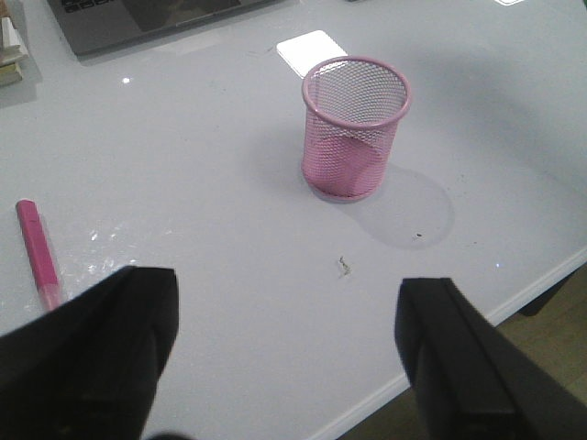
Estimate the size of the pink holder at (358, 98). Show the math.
Actual span ≈ 12.5 cm
Opposite edges: (355, 199), (357, 57)
Span in pixels = √((357 - 355)² + (199 - 57)²) = 142 px
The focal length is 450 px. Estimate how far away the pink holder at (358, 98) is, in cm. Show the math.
Depth = focal length × actual span / span in pixels = 450 × 12.5 / 142 = 39.6 cm
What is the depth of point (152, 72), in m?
0.524
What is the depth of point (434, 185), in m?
0.435
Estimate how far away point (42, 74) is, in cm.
51.8
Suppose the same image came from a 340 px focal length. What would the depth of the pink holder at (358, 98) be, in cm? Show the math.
Depth = focal length × actual span / span in pixels = 340 × 12.5 / 142 = 29.9 cm
